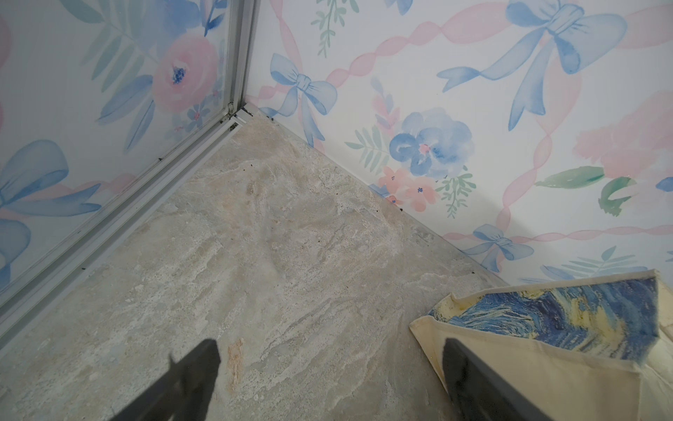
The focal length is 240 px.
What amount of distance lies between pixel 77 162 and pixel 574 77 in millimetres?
660

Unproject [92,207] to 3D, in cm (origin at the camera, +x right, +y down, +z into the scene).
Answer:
(-34.2, -1.0, 33.6)

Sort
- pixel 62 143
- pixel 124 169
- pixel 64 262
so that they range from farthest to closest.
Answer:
1. pixel 124 169
2. pixel 64 262
3. pixel 62 143

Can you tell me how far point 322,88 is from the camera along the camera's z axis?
1.505 ft

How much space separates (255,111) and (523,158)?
1.787 feet

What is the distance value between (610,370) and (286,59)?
1.868 ft

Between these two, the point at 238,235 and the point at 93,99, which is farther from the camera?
the point at 238,235

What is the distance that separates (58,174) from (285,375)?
0.354 m

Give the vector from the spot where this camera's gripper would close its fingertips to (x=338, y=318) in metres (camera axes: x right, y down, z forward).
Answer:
(0.012, 0.110, 0.291)

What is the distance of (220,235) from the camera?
364mm

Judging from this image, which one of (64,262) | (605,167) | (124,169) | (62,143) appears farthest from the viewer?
(605,167)

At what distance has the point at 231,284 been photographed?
0.341 meters

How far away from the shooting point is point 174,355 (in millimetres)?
281

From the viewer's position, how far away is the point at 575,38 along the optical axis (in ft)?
1.005

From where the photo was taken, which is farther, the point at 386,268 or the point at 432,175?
the point at 432,175

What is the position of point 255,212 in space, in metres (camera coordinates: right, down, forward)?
(-0.132, -0.003, 0.404)

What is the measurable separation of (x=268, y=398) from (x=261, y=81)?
521mm

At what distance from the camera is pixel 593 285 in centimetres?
31.2

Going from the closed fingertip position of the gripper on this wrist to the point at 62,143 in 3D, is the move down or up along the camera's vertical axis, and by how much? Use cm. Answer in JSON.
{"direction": "up", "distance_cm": 12.2}

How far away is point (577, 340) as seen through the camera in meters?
0.264

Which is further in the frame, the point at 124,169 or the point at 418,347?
the point at 418,347

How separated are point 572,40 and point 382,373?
51.4 centimetres

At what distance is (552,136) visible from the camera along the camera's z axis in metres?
0.390

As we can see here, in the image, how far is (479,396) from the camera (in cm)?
7.2

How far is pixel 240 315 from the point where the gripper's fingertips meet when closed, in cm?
27.8

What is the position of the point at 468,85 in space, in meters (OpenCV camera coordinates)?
(0.221, -0.194, 0.378)

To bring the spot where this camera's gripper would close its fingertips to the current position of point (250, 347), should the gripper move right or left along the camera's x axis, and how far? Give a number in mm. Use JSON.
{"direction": "left", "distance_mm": 110}
